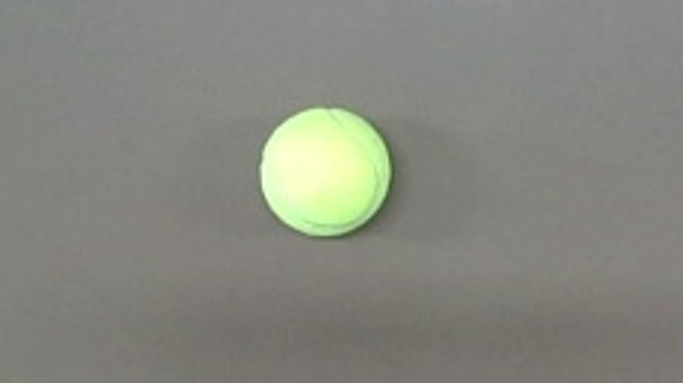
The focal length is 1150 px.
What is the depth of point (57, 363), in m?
0.640
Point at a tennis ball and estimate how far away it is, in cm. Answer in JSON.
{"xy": [322, 160], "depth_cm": 57.0}
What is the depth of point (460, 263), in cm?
63.3
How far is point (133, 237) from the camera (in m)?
0.629
